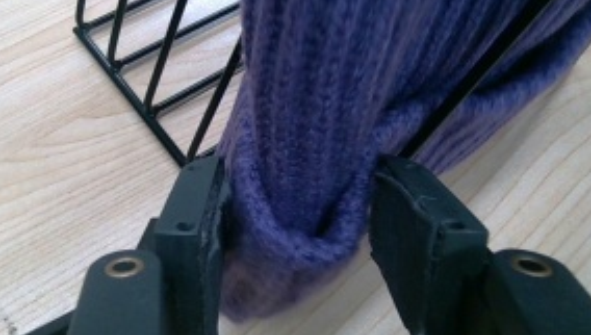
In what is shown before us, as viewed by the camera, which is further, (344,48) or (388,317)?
(388,317)

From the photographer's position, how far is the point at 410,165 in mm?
92

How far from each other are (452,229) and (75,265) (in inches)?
5.40

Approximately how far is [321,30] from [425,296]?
1.88 inches

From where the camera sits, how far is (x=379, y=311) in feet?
0.542

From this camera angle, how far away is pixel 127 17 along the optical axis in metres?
0.217

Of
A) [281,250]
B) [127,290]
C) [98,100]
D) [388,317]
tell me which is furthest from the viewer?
[98,100]

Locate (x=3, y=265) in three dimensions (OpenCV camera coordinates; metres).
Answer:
(-0.106, 0.036, 0.154)

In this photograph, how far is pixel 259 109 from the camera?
0.083m

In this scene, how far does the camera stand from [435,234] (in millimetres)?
74

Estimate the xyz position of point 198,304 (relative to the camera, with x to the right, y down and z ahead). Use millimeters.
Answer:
(-16, 22, 71)

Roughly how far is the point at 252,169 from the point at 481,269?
0.042 meters

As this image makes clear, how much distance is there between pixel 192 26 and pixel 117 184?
0.292 feet

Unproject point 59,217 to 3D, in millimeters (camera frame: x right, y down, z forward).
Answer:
(-91, 19, 165)

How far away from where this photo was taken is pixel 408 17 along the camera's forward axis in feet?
0.241

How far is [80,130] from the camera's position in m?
0.184

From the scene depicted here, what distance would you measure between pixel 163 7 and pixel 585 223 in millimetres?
213

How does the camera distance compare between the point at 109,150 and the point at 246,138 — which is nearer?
the point at 246,138

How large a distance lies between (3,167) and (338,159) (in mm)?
153

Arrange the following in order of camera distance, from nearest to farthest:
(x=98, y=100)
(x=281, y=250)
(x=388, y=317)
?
(x=281, y=250), (x=388, y=317), (x=98, y=100)

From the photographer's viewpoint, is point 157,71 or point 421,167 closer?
point 421,167

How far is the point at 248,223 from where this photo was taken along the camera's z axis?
3.38 inches

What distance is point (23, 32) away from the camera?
206mm
